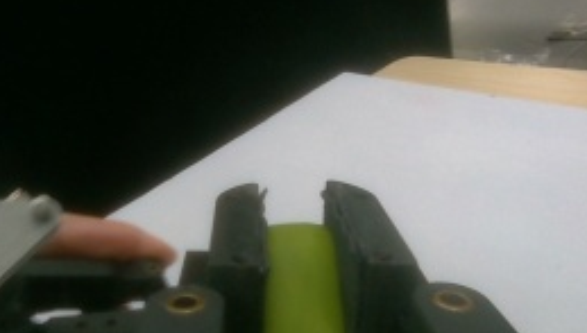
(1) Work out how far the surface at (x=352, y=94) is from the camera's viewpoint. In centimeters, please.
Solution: Somewhere near 54.2 cm.
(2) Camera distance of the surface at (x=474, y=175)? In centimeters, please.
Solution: Roughly 35.9 cm from the viewpoint.
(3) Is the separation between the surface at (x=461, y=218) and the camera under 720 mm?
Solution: yes
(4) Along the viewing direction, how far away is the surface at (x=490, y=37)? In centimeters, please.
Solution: It's about 219.1 cm away.
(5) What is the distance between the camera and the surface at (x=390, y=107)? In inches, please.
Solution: Estimated at 19.2 in.
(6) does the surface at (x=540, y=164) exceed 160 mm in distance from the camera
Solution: yes
